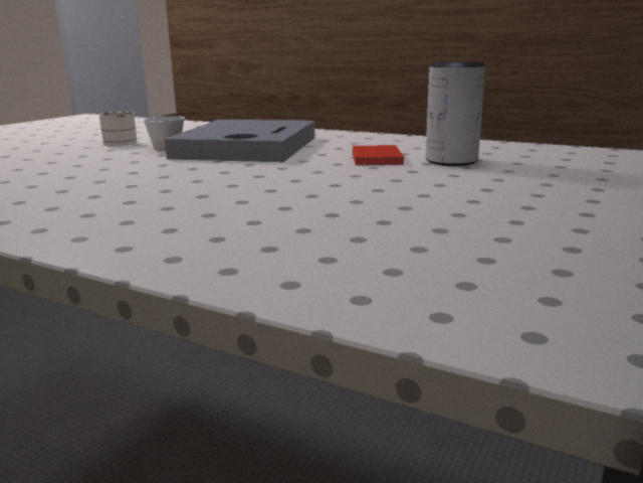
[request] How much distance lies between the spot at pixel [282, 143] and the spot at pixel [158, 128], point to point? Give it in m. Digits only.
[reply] 0.203
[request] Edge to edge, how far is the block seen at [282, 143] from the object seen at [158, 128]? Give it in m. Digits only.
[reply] 0.010
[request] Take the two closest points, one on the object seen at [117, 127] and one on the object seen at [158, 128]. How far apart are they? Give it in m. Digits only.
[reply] 0.048
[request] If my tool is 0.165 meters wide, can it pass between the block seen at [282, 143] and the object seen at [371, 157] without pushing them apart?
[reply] no
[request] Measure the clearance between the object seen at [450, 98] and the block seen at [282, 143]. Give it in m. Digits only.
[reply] 0.181
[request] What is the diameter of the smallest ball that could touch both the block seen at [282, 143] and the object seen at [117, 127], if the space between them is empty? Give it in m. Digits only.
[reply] 0.106
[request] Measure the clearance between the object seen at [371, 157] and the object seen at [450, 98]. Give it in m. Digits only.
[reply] 0.030
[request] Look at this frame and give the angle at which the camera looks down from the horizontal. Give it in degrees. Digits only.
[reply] 19
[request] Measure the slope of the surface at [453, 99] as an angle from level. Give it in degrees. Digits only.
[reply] 90
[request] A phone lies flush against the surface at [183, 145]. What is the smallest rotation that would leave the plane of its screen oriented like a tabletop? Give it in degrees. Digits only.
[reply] 90
